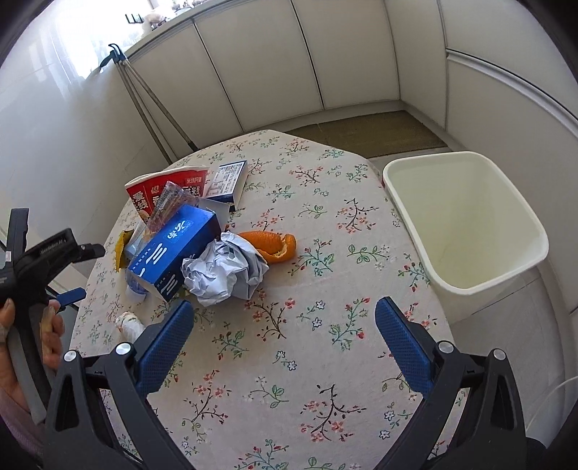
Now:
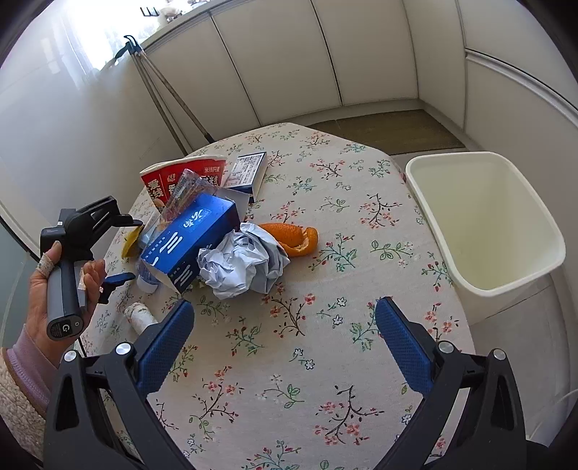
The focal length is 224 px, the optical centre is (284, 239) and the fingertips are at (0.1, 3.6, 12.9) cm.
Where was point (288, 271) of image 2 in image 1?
[268, 277]
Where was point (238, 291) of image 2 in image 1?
[220, 298]
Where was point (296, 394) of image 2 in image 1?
[280, 394]
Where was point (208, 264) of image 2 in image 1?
[192, 273]
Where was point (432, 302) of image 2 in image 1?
[409, 302]
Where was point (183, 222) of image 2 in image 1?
[167, 234]
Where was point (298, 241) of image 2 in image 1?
[277, 248]
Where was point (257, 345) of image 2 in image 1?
[242, 348]
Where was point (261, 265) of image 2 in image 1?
[241, 273]
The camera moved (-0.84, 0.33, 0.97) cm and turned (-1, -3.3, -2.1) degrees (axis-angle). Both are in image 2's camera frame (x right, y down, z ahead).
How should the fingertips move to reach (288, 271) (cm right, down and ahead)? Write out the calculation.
Match in image 1: (268, 277)
Lens distortion: small
With the camera's turn undone = (268, 277) rotated by (1, 3.3, 2.1) degrees = (280, 273)
Parallax in x = 280 − 288 = -8 px, too small to triangulate
Depth by eye ≈ 23.1 cm
Right of the camera = (x − centre x) × depth ÷ focal length = (288 − 284) × 23.1 ÷ 224 = 0.4 cm
Down from the camera = (y − centre y) × depth ÷ focal length = (271 − 239) × 23.1 ÷ 224 = 3.3 cm
From the fingertips = (right, down, depth) − fingertips = (0.4, 3.3, 23.1) − (0.1, 3.6, 12.9) = (0.3, -0.3, 10.2) cm
Is that point where the fingertips would close? no
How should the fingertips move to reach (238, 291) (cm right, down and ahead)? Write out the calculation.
Match in image 1: (220, 298)
Lens distortion: small
With the camera's turn undone = (220, 298) rotated by (1, 3.3, 2.1) degrees = (232, 291)
Parallax in x = 232 − 238 = -6 px, too small to triangulate
Depth by eye ≈ 18.5 cm
Right of the camera ≈ -3.9 cm
Down from the camera ≈ 4.5 cm
From the fingertips = (right, down, depth) − fingertips = (-3.9, 4.5, 18.5) − (0.1, 3.6, 12.9) = (-4.0, 0.9, 5.6) cm
Is that point where the fingertips would close? no
